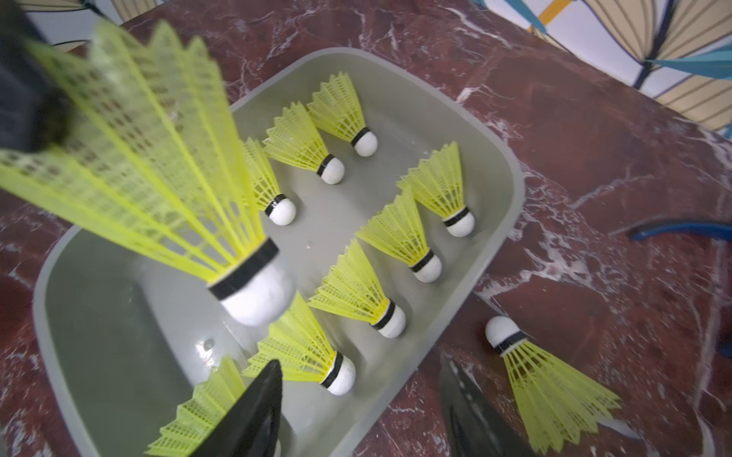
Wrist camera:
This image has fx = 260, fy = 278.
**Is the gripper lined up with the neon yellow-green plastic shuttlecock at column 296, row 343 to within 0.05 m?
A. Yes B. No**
B

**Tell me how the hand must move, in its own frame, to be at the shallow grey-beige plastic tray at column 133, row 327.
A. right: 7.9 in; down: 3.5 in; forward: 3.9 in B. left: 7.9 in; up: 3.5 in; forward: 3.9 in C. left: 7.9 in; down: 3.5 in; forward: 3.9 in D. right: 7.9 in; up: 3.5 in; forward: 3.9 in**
C

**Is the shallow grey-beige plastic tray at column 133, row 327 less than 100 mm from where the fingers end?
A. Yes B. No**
B

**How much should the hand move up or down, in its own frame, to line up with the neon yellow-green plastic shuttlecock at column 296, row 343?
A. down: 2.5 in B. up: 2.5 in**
A

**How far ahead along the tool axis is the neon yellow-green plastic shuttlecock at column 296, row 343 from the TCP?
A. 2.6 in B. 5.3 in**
A

